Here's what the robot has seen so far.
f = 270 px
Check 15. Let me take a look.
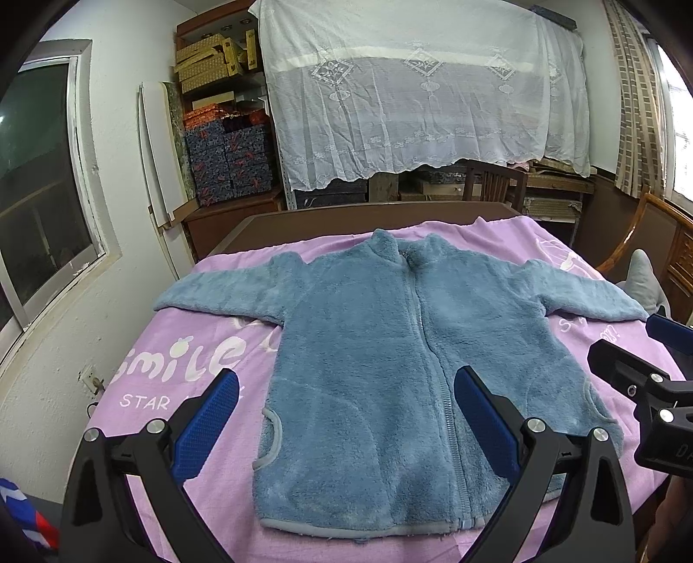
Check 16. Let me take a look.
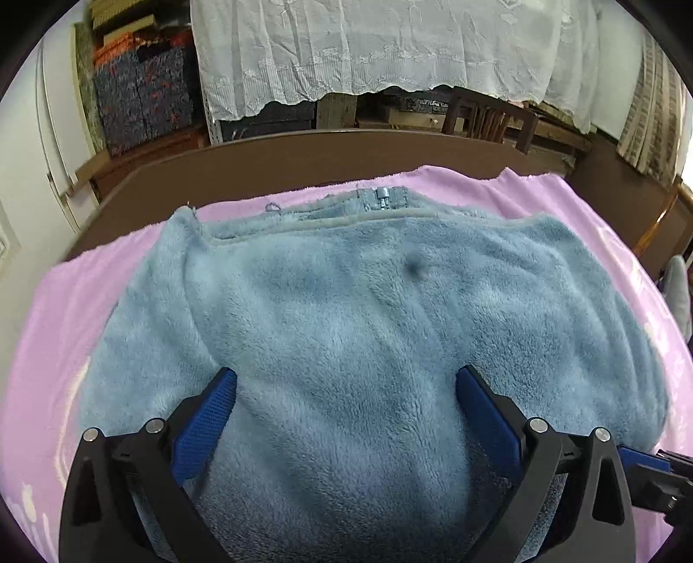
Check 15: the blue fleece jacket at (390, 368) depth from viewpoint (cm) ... 26
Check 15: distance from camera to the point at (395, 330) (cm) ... 31
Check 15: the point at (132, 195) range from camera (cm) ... 92
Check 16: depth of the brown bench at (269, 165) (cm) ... 31
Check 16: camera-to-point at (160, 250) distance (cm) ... 12
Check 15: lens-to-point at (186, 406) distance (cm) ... 8
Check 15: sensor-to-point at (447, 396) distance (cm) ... 22
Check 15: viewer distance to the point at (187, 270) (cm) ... 141
